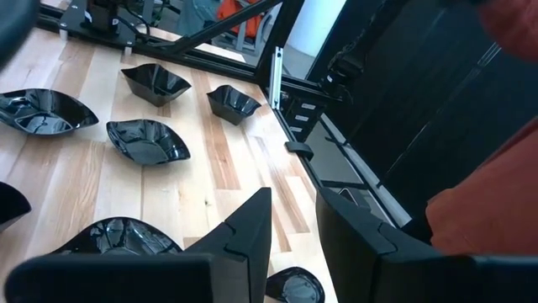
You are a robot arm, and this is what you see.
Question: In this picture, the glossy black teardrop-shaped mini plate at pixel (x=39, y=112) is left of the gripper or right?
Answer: Left

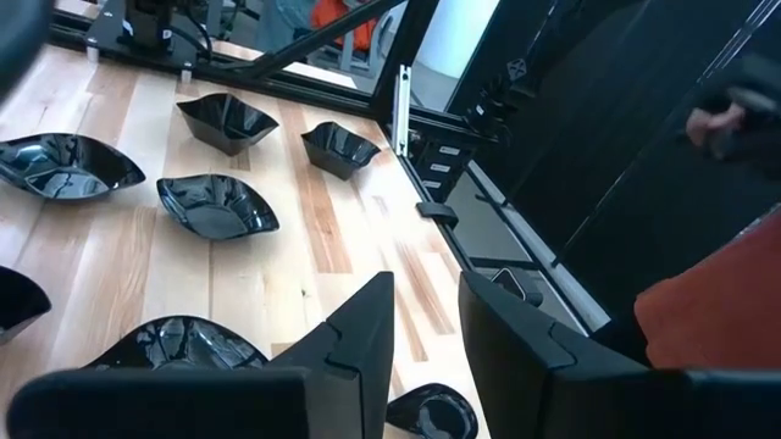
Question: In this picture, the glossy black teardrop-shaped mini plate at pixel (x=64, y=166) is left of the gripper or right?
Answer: Left

